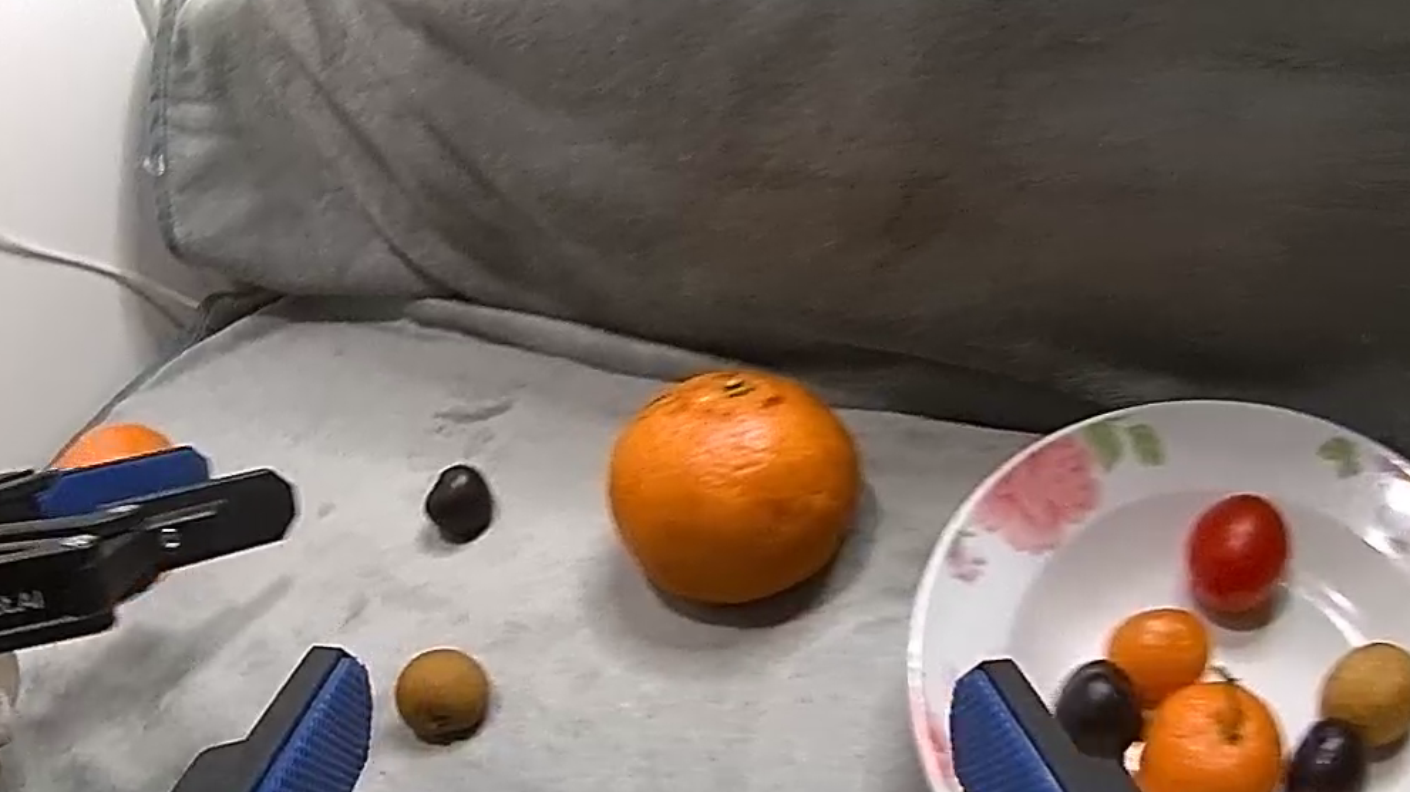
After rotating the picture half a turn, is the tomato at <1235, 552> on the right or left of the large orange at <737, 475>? left
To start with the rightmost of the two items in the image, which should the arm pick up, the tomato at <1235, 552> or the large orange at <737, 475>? the tomato
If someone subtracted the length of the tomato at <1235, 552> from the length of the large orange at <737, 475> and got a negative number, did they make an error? yes
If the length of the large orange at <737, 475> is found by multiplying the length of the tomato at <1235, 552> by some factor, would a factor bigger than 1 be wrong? no
